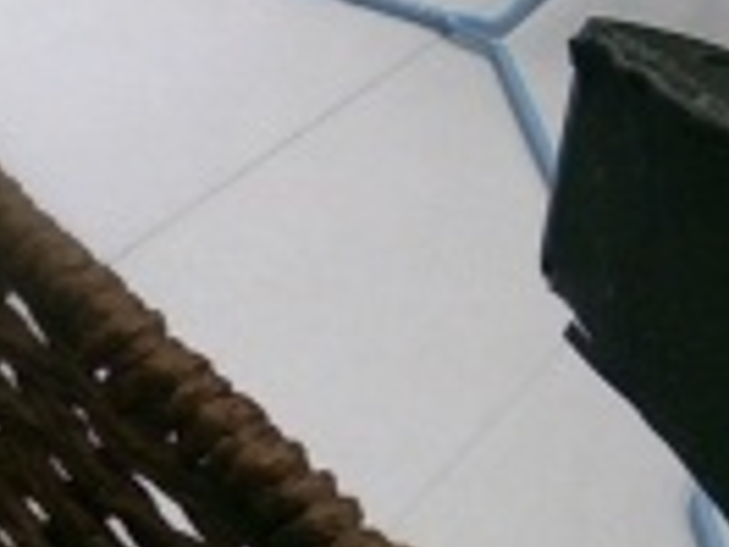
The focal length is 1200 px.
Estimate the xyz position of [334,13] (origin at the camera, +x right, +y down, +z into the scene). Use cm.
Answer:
(-1.1, -8.4, 38.9)

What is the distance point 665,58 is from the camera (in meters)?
0.110

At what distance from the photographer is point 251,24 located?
14.58 inches

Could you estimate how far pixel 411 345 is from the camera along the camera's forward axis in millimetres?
310

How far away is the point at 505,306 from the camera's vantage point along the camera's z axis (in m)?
0.331

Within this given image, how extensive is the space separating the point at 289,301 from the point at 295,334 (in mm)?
10

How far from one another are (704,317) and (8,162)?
0.232 meters

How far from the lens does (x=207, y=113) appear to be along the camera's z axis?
0.339 m

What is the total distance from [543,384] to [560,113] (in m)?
0.110

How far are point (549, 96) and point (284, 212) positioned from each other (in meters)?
0.116

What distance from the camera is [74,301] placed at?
0.459 ft

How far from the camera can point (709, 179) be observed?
9.9 cm

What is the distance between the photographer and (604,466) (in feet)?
1.009

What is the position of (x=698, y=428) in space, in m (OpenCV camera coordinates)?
(0.025, 0.012, 0.103)

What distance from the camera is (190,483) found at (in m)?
0.138

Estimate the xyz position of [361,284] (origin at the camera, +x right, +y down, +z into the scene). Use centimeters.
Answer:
(-0.2, 0.3, 31.7)
